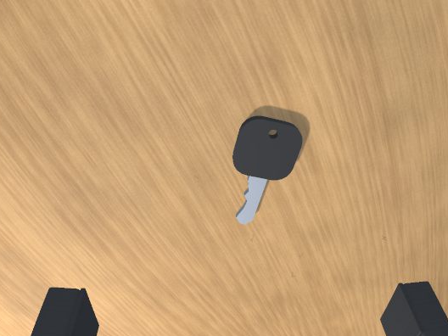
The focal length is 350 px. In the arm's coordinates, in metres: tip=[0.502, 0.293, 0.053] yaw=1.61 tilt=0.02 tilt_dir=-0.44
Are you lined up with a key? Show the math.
Key: at (264, 157)
Going straight down, the gripper lands at: (234, 171)
Gap right in the image ≈ 0.011 m
Gap up in the image ≈ 0.010 m
Image right, in the arm's axes = (cos(yaw), sin(yaw)) = (cos(1.61), sin(1.61)) = (-0.039, 0.999)
Image up, in the arm's axes = (-sin(yaw), cos(yaw)) = (-0.999, -0.039)
Move = gap right · image right + gap up · image up = 0.011 · (-0.039, 0.999) + 0.010 · (-0.999, -0.039) = (-0.010, 0.011) m
Target = tip + move = (0.502, 0.293) + (-0.010, 0.011) = (0.492, 0.304) m
Distance to move = √((-0.010)² + 0.011²) = 0.015 m
Lined up (within 0.02 m)? 0.015 < 0.02, so yes
